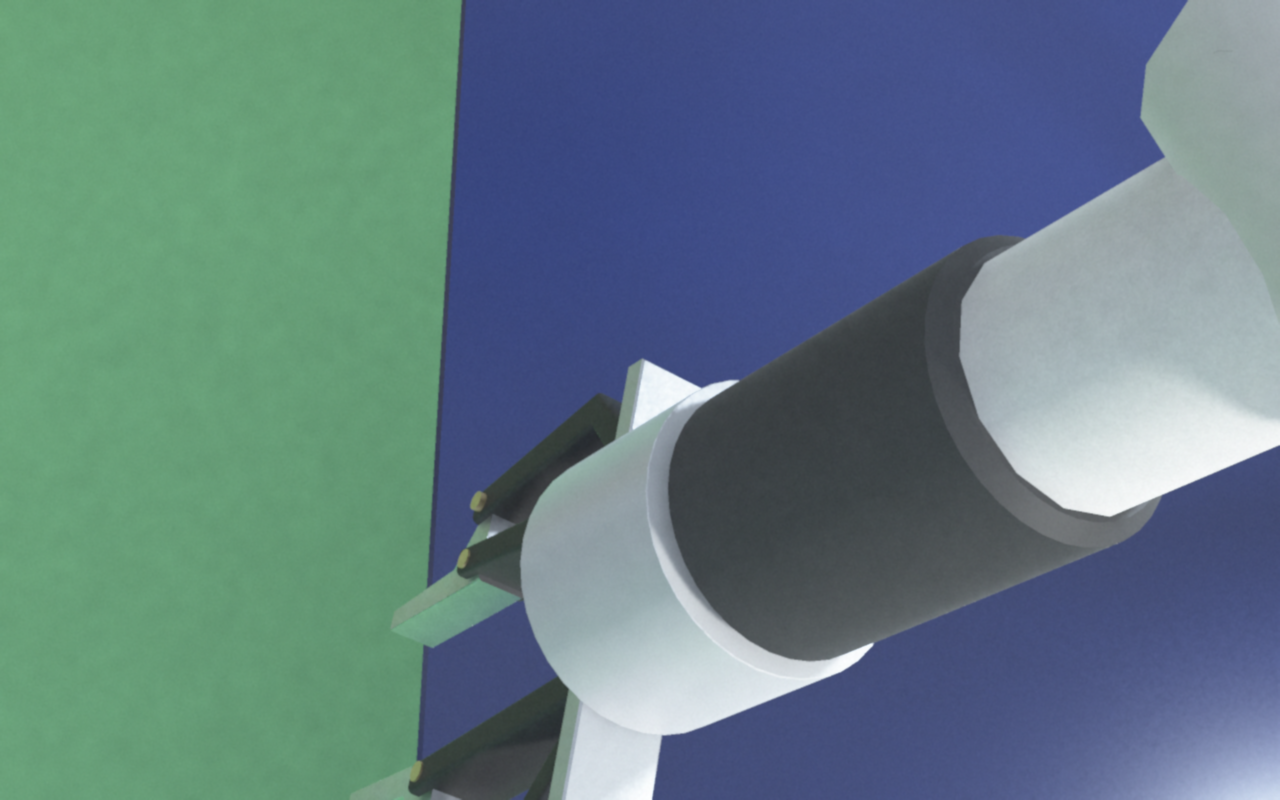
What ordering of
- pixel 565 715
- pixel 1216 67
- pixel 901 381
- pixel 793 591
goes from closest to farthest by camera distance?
pixel 1216 67
pixel 901 381
pixel 793 591
pixel 565 715

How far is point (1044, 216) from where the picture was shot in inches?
29.94

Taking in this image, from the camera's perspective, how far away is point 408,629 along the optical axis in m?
0.484

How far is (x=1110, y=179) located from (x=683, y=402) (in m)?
0.447

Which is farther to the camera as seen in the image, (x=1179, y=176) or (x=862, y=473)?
(x=862, y=473)

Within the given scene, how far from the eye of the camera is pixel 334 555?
4.477 feet

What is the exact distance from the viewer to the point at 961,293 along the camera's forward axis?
30.7 centimetres

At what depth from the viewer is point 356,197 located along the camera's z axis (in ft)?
4.963

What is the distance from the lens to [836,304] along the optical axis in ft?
2.418

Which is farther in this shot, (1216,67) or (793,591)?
(793,591)

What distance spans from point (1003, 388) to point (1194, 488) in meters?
0.434

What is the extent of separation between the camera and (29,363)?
1430 millimetres

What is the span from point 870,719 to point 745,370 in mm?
136

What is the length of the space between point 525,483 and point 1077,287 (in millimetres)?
193

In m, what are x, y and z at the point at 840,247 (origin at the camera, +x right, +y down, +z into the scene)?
(0.074, -0.056, 0.750)

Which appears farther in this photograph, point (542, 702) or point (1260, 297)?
point (542, 702)

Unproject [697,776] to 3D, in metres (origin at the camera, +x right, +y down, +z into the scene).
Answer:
(0.018, 0.119, 0.645)

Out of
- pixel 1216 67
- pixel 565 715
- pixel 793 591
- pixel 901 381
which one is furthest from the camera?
pixel 565 715

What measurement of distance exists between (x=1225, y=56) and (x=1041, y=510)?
76mm

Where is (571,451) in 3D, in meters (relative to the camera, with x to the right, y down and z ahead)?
(-0.015, 0.011, 0.442)

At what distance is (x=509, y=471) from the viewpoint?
1.510ft

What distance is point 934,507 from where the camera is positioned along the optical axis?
307 millimetres

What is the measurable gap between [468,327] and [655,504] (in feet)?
1.247
